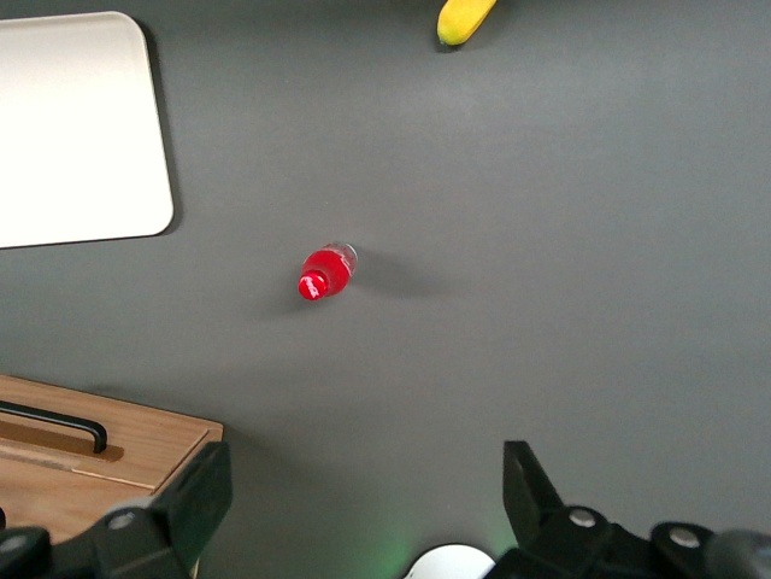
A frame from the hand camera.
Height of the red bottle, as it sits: 13.6 cm
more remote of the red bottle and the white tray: the white tray
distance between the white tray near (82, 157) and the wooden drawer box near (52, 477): 37.8 cm
